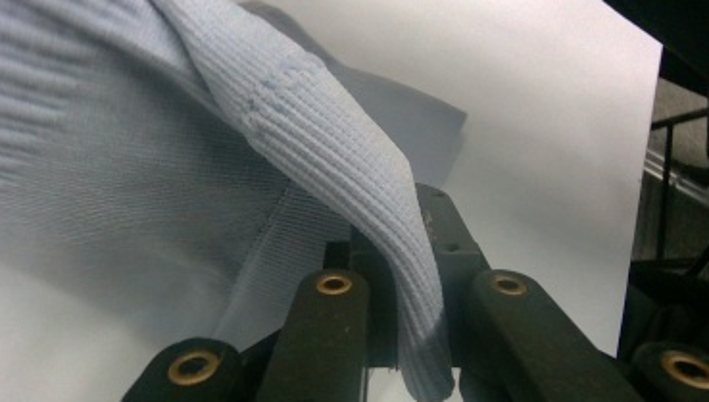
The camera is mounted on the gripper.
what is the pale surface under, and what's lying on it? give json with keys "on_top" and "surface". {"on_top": "light blue-grey fabric", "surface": "white surface"}
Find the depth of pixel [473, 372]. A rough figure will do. 7 centimeters
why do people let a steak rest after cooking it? resting helps the meat hold on to its juices when you cut it.
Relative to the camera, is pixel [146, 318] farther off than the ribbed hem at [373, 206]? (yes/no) yes
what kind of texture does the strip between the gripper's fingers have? it has raised ribs running along its length.
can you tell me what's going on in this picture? a dark robot gripper is holding the ribbed edge of a light blue-grey piece of fabric over a white surface.
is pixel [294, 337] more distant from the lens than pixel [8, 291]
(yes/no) no
